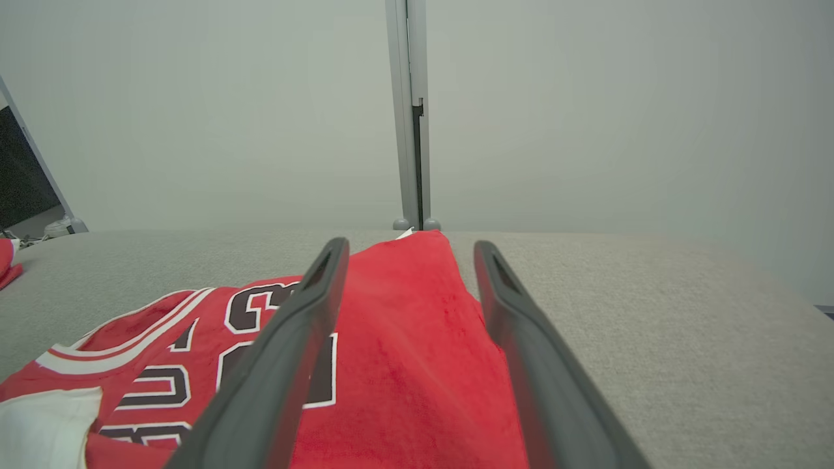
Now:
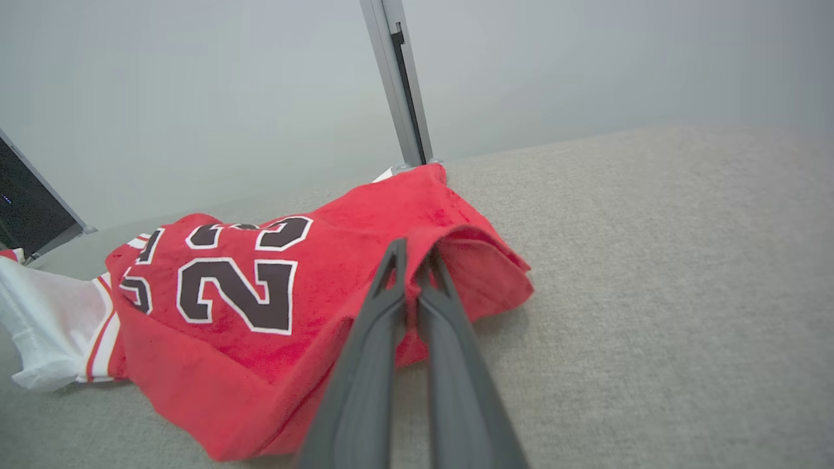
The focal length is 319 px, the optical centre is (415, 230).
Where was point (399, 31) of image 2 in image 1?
[420, 105]
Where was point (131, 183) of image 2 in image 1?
[133, 188]
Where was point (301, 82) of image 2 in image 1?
[322, 131]
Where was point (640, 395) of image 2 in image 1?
out of view
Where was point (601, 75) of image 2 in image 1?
[590, 175]
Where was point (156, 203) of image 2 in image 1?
[152, 211]
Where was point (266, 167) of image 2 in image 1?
[271, 198]
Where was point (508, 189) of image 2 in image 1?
hidden
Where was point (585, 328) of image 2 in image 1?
hidden
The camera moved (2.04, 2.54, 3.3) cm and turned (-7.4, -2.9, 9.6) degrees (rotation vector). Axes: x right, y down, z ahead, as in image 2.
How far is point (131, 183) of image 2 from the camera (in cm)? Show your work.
Same point in image 1: (133, 188)
Lens distortion: too large to triangulate
Depth by eye ≈ 78.5 cm
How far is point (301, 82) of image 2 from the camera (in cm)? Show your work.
Same point in image 1: (322, 131)
Lens distortion: small
Corrected for the turn = (322, 131) rotated by (7.4, 2.9, -9.6) degrees = (316, 102)
Shift in y = 102 − 82 = 20 px
Pixels from centre = 102 − 230 = -128 px
Depth = (focal length × move down − pixels from centre × move ahead) ÷ shift = (319 × 2.54 − (-128) × 3.3) ÷ 20 = (810.26 − (-422.4)) ÷ 20 = 1232.66 ÷ 20 = 61.6 cm
